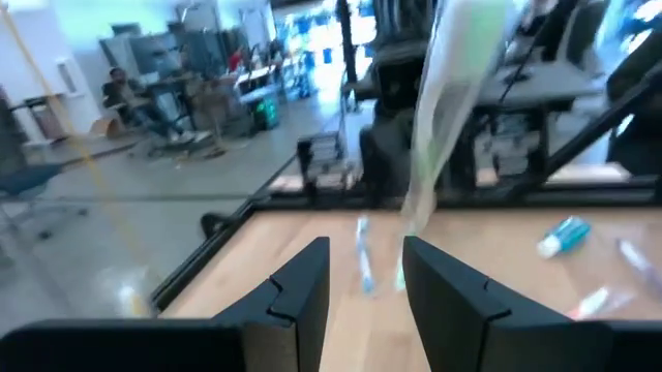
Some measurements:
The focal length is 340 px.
Given 6 m, is the spot at pixel 43,49 nearer the camera than that?
Answer:
yes
What's the z-distance of the spot at pixel 24,270 from the camera? No need to be exact.
Answer:
roughly 2.3 m
From the camera, how far is the spot at pixel 51,119? No need to be exact.
Answer:
roughly 4.5 m
Depth estimate for the spot at pixel 47,73, please. No need to be exact.
Answer:
roughly 4.3 m
how far the spot at pixel 24,270 from the spot at pixel 47,73
No need to be exact.
Answer:
roughly 3.3 m
Would the spot at pixel 574,171 be more than 0.3 m from the camera in this shot?
Answer:
yes
Quick check: how far is the spot at pixel 297,120 from the spot at pixel 43,49? No need to be exact.
Answer:
roughly 3.3 m
What distance separates the spot at pixel 297,120 from the camera? No need to be exact.
Answer:
roughly 5.0 m
